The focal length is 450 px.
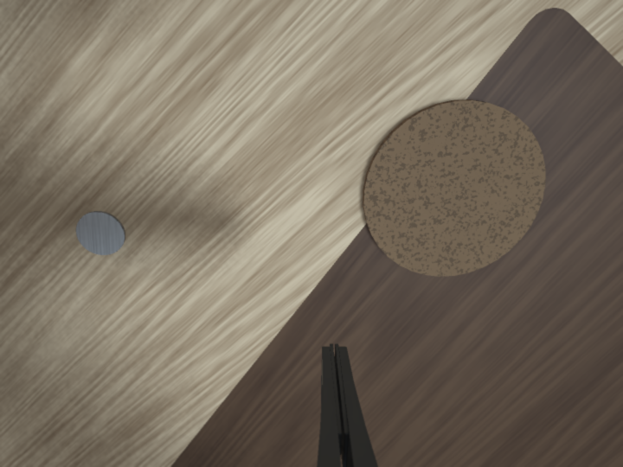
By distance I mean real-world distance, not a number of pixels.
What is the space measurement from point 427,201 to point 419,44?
0.243ft

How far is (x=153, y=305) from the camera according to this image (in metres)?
0.25

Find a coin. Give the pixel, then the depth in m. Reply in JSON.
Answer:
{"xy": [100, 233], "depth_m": 0.228}

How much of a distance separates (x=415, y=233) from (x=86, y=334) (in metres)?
0.19

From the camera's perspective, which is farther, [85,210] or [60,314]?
[60,314]

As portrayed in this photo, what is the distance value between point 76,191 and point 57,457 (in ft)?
0.60

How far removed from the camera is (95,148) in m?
0.21

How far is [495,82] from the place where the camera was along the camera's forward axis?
0.694 feet

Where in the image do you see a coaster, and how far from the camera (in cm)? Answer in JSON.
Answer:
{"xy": [453, 188], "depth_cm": 22.6}

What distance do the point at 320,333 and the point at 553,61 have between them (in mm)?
182

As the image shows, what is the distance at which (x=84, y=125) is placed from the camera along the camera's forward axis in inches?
8.23

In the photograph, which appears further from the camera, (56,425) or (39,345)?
(56,425)

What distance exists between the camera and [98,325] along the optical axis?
0.25 meters

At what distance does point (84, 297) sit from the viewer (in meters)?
0.24

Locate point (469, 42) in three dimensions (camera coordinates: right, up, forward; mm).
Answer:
(72, 87, 204)

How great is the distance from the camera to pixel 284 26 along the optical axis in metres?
0.20

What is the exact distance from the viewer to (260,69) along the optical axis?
0.20 meters

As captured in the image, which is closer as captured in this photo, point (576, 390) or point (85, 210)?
point (85, 210)

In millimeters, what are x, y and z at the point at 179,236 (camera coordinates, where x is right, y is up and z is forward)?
(-68, -2, 233)
